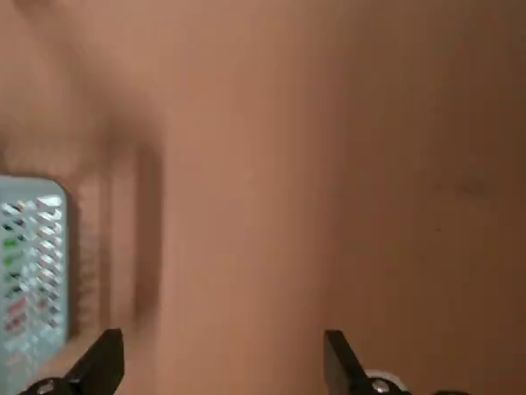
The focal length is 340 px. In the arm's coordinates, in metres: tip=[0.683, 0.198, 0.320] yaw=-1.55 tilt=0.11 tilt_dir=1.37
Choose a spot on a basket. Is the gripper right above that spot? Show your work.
Basket: at (23, 282)
Going straight down, the gripper lands at: (264, 232)
Error right in the picture ≈ -0.243 m
Error up in the picture ≈ -0.031 m
Picture right, in the arm's axes = (cos(yaw), sin(yaw)) = (cos(-1.55), sin(-1.55)) = (0.021, -1.000)
Picture up, in the arm's axes = (-sin(yaw), cos(yaw)) = (1.000, 0.021)
Move = error right × picture right + error up × picture up = -0.243 × (0.021, -1.000) + (-0.031) × (1.000, 0.021) = (-0.036, 0.242) m
Goal = tip + move = (0.683, 0.198) + (-0.036, 0.242) = (0.647, 0.440) m
Distance to move = √((-0.036)² + 0.242²) = 0.245 m
Lined up (within 0.02 m)? 0.245 ≥ 0.02, so no
